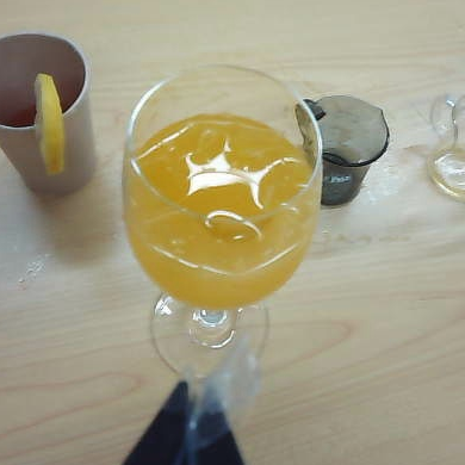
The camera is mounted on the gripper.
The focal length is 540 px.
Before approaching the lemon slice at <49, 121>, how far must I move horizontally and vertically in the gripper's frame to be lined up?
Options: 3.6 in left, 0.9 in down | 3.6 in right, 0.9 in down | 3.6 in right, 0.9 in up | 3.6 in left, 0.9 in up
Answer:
3.6 in left, 0.9 in down
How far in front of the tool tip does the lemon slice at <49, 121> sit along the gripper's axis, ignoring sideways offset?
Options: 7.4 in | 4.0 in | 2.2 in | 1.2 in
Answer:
7.4 in
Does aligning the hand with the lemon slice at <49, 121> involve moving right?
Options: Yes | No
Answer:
No
